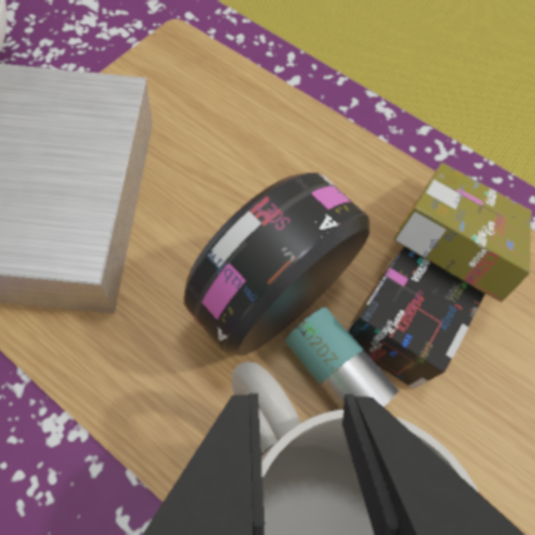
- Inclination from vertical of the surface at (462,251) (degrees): 29 deg
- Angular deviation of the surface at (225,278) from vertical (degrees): 42 deg
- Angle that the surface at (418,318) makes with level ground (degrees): 0 deg
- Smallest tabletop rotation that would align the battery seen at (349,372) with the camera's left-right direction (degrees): 51 deg
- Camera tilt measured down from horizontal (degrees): 63 deg
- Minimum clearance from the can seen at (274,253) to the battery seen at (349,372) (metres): 0.005 meters
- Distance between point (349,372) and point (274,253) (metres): 0.075 meters
